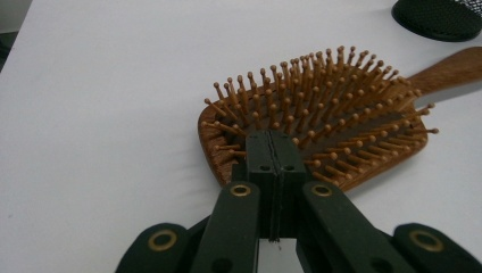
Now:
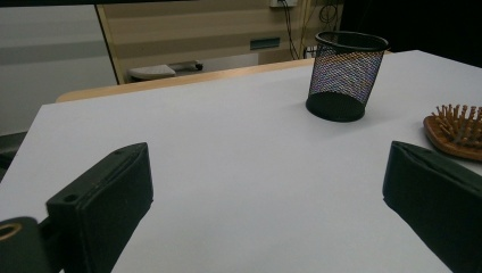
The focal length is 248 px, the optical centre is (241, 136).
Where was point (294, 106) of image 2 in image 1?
[377, 12]
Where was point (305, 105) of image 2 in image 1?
[391, 11]
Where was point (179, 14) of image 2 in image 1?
out of view
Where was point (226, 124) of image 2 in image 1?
[284, 30]
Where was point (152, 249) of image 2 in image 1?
[197, 194]
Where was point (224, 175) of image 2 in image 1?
hidden
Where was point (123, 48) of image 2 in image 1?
out of view
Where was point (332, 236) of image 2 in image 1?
[445, 202]
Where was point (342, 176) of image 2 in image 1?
[452, 118]
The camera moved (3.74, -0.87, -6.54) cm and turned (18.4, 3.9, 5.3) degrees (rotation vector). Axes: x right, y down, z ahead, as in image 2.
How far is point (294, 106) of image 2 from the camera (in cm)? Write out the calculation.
In image 1: (377, 12)
Lens distortion: small
Corrected for the turn = (377, 12) rotated by (-18.4, -3.9, -5.3) degrees = (337, 93)
Parallax in x = 337 − 294 = 43 px
Pixels from centre = 337 − 241 = 96 px
Depth = (focal length × move right − pixels from centre × move ahead) ÷ parallax = (248 × 3.74 − 96 × (-6.54)) ÷ 43 = (927.52 − (-627.84)) ÷ 43 = 1555.36 ÷ 43 = 36.2 cm
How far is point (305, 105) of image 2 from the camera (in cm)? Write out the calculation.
In image 1: (391, 11)
Lens distortion: small
Corrected for the turn = (391, 11) rotated by (-18.4, -3.9, -5.3) degrees = (348, 92)
Parallax in x = 348 − 305 = 43 px
Pixels from centre = 348 − 241 = 107 px
Depth = (focal length × move right − pixels from centre × move ahead) ÷ parallax = (248 × 3.74 − 107 × (-6.54)) ÷ 43 = (927.52 − (-699.78)) ÷ 43 = 1627.3 ÷ 43 = 37.8 cm
